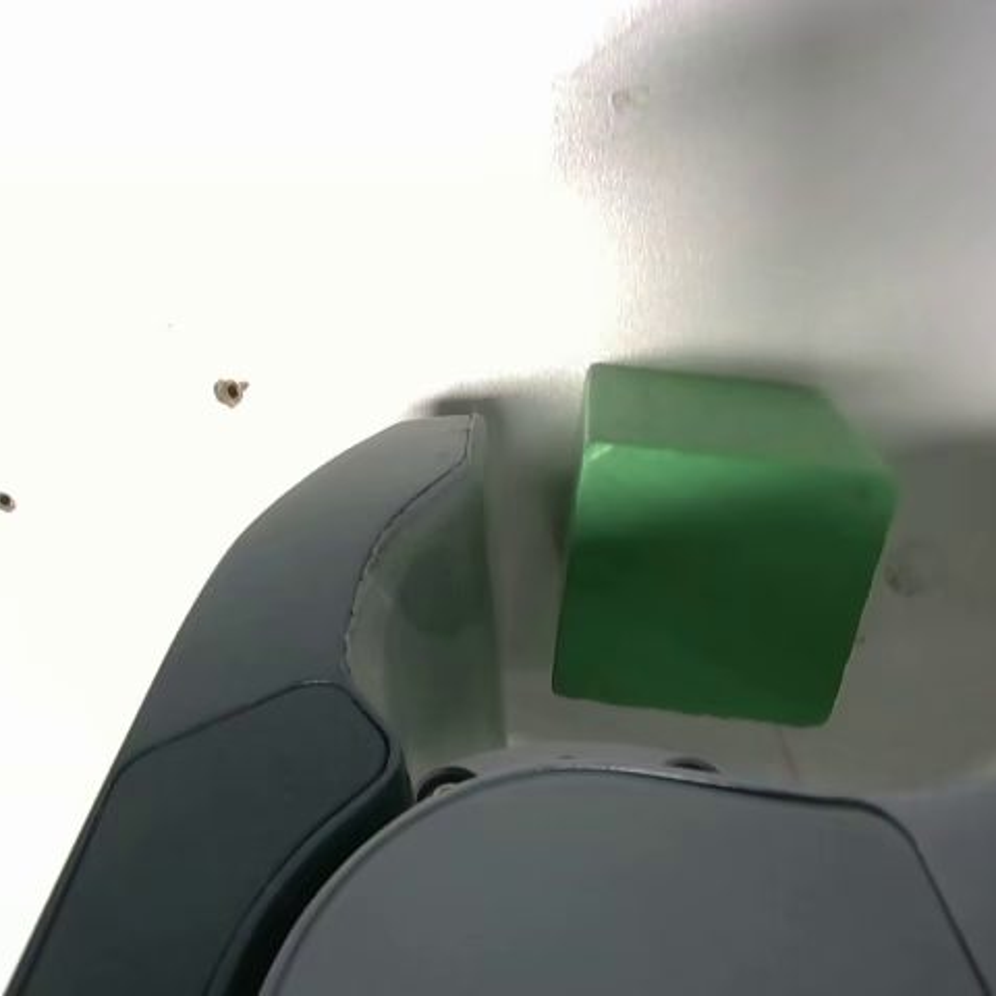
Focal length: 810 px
The estimated width of the green cube is 39 millimeters.
